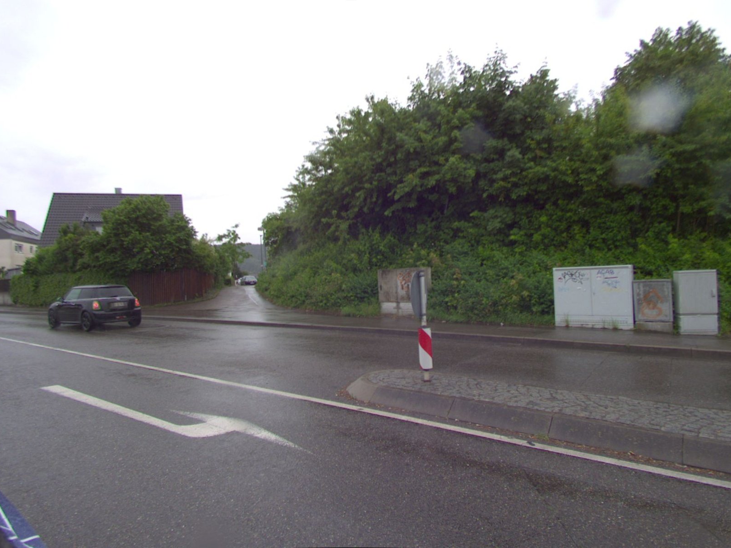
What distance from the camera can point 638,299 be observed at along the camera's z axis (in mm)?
11157

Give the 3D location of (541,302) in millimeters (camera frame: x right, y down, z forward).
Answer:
(4898, 773, 12859)

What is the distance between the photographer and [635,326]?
1124 cm

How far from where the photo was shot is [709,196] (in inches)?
511

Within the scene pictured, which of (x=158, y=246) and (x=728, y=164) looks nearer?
(x=728, y=164)

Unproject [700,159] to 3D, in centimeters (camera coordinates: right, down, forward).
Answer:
(959, -320, 1329)

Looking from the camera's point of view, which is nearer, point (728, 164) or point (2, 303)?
point (728, 164)

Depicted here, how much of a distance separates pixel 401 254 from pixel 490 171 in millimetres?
4354

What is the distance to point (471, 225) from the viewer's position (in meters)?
16.4

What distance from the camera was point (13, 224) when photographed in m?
62.7

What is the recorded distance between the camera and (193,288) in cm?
2406

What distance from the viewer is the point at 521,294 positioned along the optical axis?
13087mm

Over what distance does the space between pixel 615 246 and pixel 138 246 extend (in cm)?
1976

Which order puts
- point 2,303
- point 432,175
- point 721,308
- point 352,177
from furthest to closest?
1. point 2,303
2. point 352,177
3. point 432,175
4. point 721,308

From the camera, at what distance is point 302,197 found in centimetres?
2269

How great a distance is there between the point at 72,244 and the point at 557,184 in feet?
78.1

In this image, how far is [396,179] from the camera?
16.6m

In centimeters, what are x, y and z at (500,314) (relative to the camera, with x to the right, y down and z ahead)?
(385, 114, 1315)

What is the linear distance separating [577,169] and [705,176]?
3346mm

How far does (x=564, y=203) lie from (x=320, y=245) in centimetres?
1226

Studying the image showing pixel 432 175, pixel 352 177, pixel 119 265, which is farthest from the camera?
pixel 119 265

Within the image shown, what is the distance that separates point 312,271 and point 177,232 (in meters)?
7.60

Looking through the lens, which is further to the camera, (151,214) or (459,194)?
(151,214)
